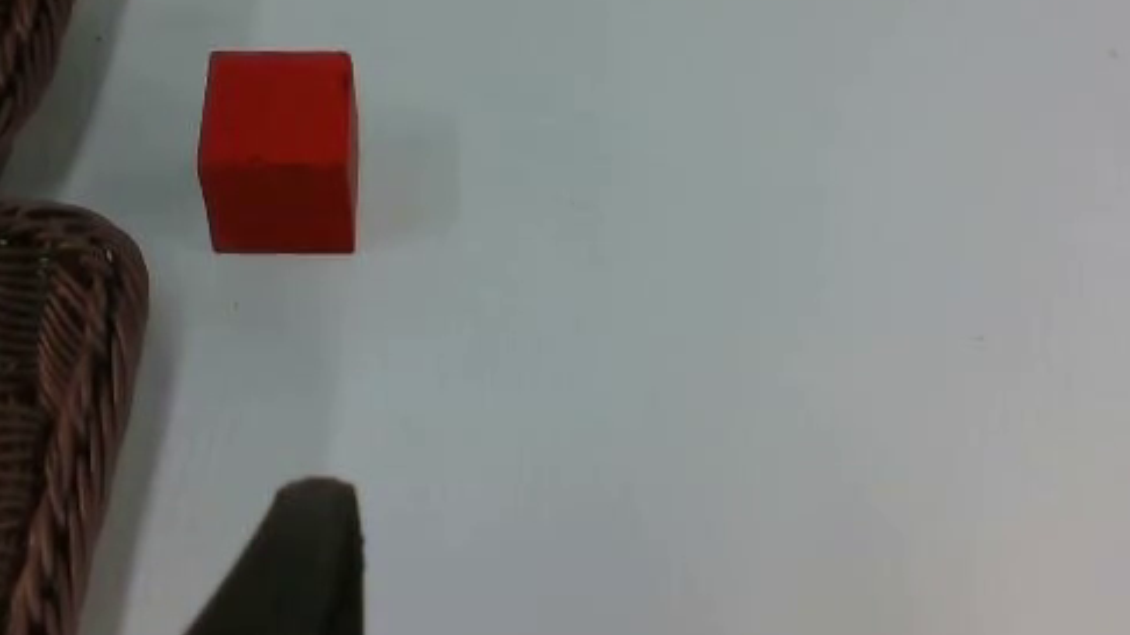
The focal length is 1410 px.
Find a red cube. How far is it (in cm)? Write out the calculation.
Pixel: (280, 150)
Edges: (277, 52), (277, 252)
Size in the image = 252 - 52 = 200 px
Physical size ≈ 6.7 cm
Distance = focal length * physical size / size in the image = 1410 * 6.7 / 200 = 47.2 cm
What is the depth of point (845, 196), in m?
0.50
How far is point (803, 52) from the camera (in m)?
0.54
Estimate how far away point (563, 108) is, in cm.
52.5
